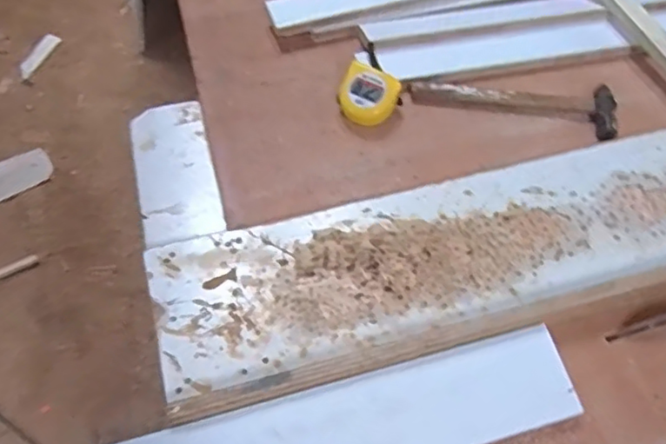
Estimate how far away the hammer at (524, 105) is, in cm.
83.2
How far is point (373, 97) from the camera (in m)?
0.782
